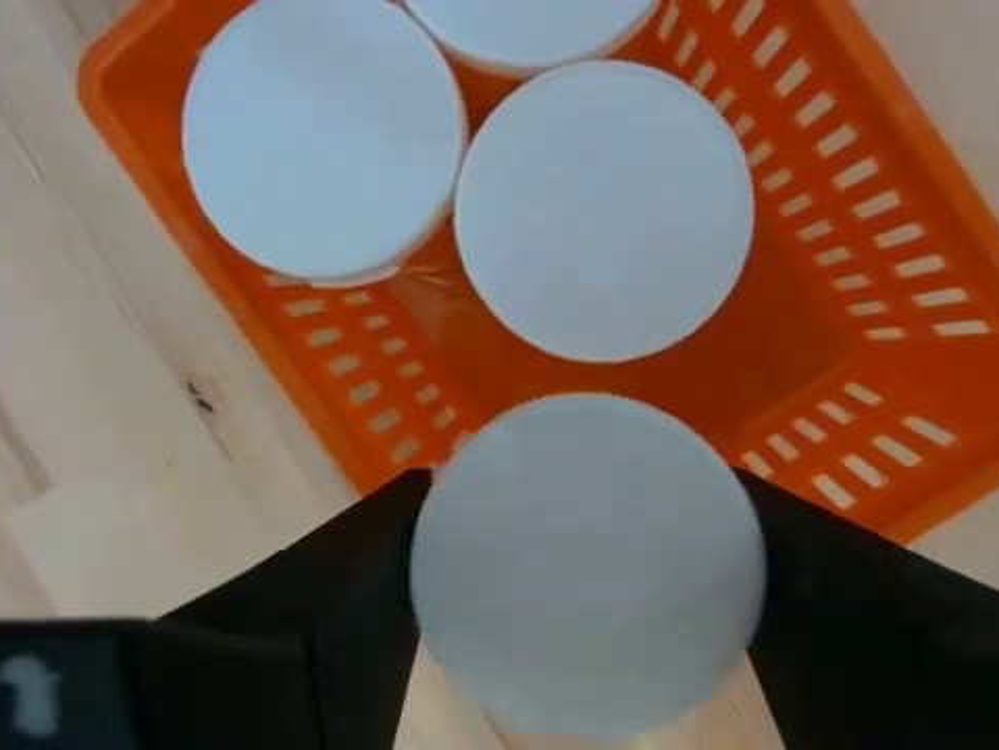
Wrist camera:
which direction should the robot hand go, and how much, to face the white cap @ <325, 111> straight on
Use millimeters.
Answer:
left: 40mm, then up: 59mm
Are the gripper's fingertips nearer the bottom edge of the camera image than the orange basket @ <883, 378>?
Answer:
yes
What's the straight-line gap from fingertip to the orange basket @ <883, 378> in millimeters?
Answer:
approx. 84mm
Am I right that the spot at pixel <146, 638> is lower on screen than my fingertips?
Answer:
yes
